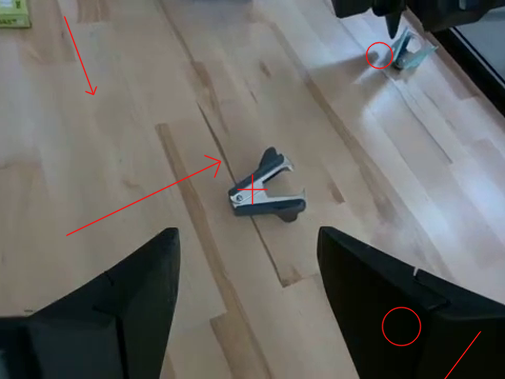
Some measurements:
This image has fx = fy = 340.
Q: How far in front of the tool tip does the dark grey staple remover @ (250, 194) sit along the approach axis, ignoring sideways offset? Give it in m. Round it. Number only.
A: 0.14
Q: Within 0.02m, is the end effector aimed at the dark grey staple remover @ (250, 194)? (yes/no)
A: No
